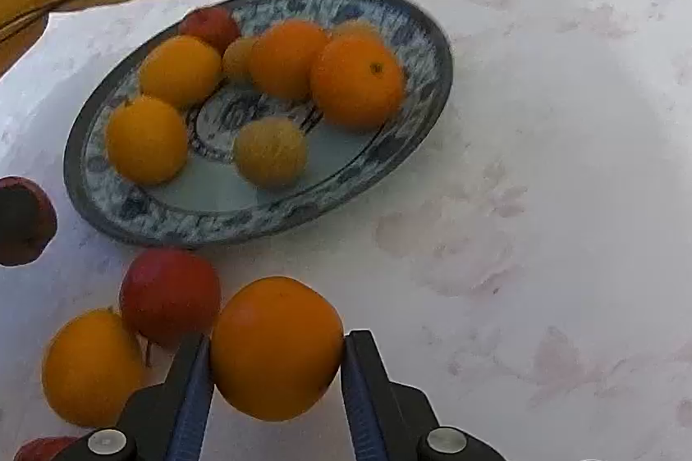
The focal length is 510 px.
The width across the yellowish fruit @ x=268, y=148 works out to 2.7 cm.
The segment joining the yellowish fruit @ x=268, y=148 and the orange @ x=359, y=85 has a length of 3.9 cm.
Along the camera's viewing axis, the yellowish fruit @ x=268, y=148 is 17.2 cm out.
